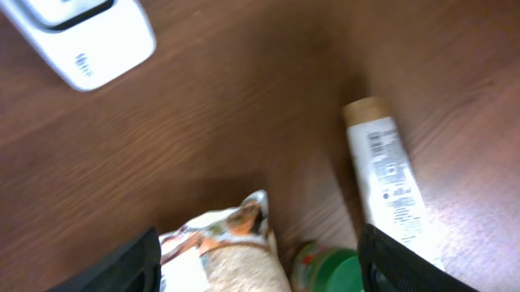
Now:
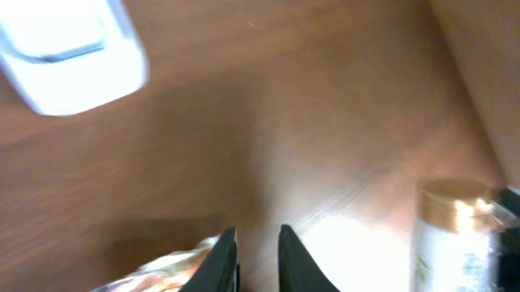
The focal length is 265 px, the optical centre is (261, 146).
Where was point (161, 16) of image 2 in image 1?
out of view
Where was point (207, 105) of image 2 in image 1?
[234, 58]
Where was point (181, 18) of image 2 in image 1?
out of view
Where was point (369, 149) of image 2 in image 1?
[440, 78]
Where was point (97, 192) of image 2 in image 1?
[137, 158]
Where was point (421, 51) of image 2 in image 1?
out of view
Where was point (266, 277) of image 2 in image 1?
[330, 235]
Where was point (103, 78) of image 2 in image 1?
[119, 40]
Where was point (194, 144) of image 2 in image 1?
[226, 100]
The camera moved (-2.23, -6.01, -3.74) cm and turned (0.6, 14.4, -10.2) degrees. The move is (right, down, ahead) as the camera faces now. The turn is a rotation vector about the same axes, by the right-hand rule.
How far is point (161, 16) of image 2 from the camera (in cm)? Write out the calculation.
In image 1: out of view, so can't triangulate
Depth by eye ≈ 32.8 cm
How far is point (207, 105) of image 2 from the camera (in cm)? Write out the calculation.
In image 1: (234, 58)
Lens distortion: small
With the camera's turn undone = (234, 58) rotated by (-0.6, -14.4, 10.2) degrees = (181, 47)
Disparity in y = 47 - 105 = -58 px
Pixels from centre = 47 - 146 = -99 px
Depth = (focal length · move down - pixels from centre · move ahead) / disparity = (265 · (-6.01) - (-99) · (-3.74)) / (-58) = (-1592.65 - 370.26) / (-58) = -1962.91 / (-58) = 33.8 cm
